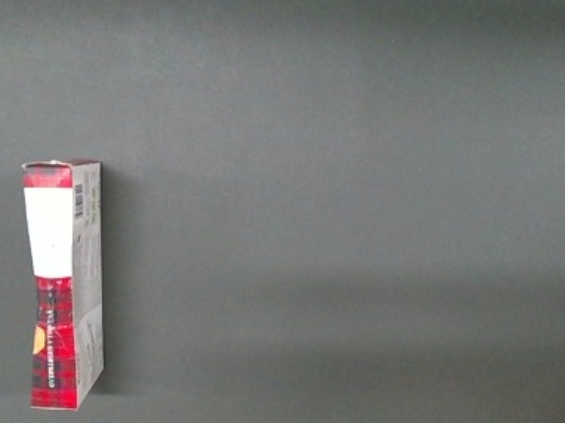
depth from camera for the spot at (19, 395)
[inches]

21.1 inches

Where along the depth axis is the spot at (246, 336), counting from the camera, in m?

0.547 meters

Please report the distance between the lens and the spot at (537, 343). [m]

0.574 meters

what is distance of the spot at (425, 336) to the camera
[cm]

56.3 centimeters

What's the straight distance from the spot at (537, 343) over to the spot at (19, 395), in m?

0.516 meters

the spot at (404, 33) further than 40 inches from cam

no

